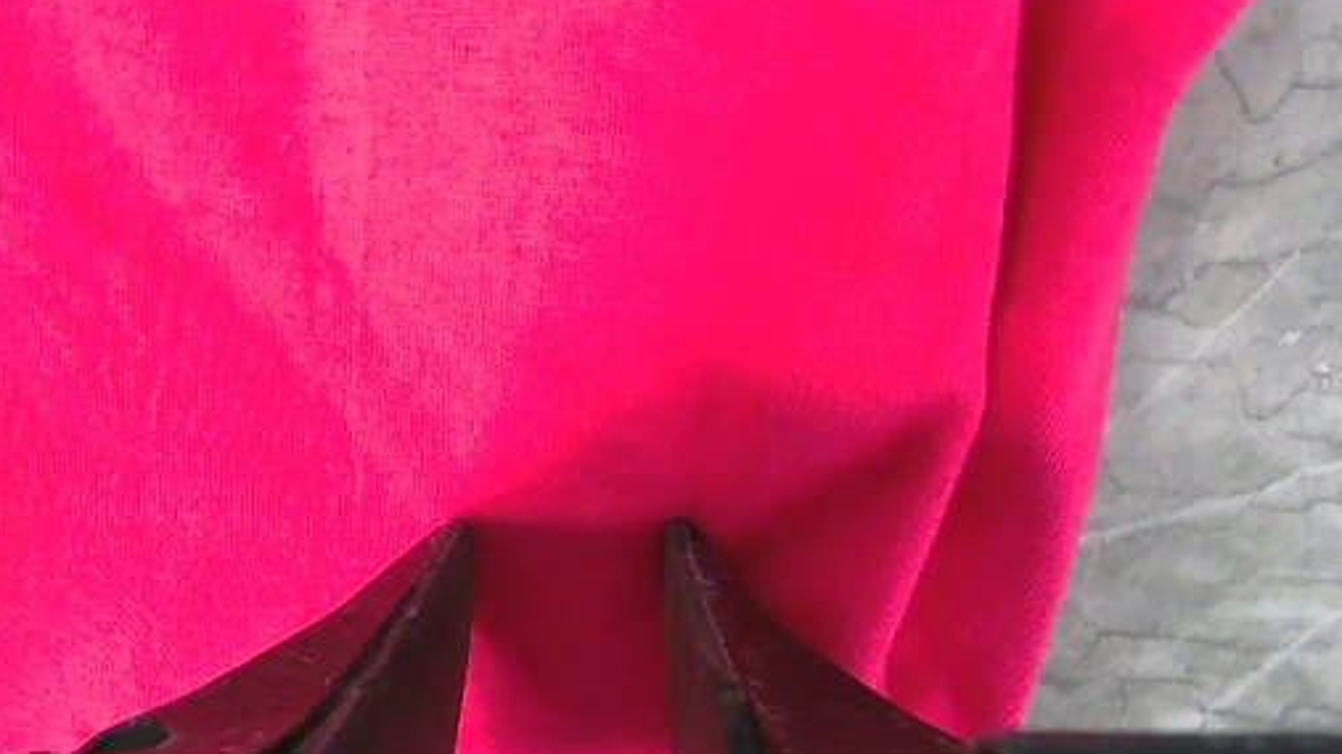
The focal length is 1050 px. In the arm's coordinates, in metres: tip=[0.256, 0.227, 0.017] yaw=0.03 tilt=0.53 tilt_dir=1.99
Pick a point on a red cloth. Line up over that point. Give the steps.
Red cloth: at (258, 186)
Where the gripper would land: (567, 547)
Gap right in the image ≈ -0.040 m
Gap up in the image ≈ 0.051 m
Image right, in the arm's axes = (cos(yaw), sin(yaw)) = (cos(0.03), sin(0.03)) = (1.000, 0.030)
Image up, in the arm's axes = (-sin(yaw), cos(yaw)) = (-0.030, 1.000)
Move = gap right · image right + gap up · image up = -0.040 · (1.000, 0.030) + 0.051 · (-0.030, 1.000) = (-0.042, 0.050) m
Goal = tip + move = (0.256, 0.227) + (-0.042, 0.050) = (0.214, 0.277) m
Length of the move = √((-0.042)² + 0.050²) = 0.065 m
Lined up before the move (within 0.02 m)? 0.065 ≥ 0.02, so no
